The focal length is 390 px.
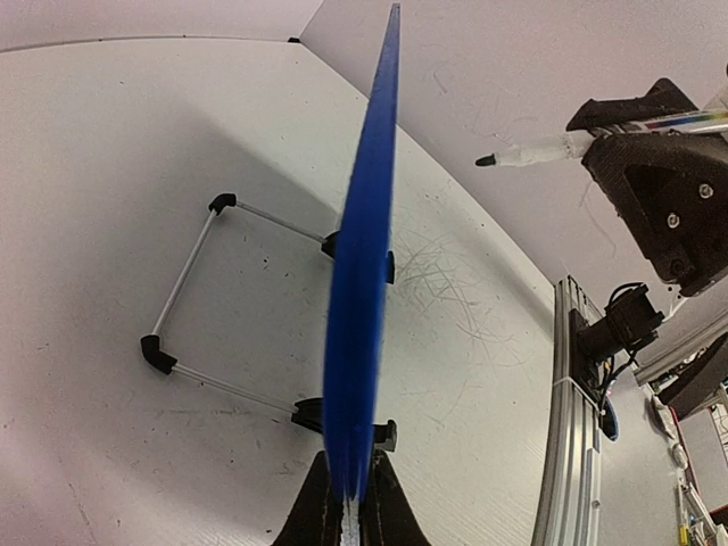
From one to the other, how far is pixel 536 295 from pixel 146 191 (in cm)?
58.2

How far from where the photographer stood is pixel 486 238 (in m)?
0.609

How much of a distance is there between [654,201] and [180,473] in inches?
10.43

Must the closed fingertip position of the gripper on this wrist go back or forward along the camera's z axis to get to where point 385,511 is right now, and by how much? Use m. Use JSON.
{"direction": "back", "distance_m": 0.028}

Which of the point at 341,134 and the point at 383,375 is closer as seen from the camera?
the point at 383,375

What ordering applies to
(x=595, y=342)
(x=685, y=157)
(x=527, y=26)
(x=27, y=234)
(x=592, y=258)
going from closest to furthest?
(x=685, y=157)
(x=27, y=234)
(x=595, y=342)
(x=527, y=26)
(x=592, y=258)

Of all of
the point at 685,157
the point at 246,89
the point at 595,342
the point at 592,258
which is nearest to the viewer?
the point at 685,157

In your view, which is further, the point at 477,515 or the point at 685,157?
the point at 477,515

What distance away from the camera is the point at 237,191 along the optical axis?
1.076 ft

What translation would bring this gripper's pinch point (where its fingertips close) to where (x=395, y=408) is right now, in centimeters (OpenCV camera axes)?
(3.1, 5.8, 19.0)

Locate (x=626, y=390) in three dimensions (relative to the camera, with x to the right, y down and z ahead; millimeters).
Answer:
(543, 250, 615)

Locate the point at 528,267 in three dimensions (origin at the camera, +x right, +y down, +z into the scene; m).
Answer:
(0.315, 0.004, 0.654)

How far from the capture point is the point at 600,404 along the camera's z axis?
47.6cm

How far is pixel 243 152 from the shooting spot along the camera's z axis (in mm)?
370

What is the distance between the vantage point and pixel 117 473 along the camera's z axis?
0.150m

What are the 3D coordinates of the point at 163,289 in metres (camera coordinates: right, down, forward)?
(-0.124, 0.015, 0.231)

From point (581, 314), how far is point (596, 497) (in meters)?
0.380

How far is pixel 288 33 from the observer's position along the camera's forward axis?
709 mm

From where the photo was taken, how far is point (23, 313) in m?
0.162

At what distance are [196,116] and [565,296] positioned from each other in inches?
25.80

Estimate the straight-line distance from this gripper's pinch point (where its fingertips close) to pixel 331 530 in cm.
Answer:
3.2

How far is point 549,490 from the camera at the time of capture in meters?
0.316

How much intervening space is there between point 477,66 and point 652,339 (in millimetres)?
547

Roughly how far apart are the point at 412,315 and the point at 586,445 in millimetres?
299

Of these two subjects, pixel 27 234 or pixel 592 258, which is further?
pixel 592 258

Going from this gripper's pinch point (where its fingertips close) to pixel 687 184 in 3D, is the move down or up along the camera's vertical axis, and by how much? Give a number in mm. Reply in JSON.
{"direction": "up", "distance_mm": 87}

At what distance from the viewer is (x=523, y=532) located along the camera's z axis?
0.883 ft
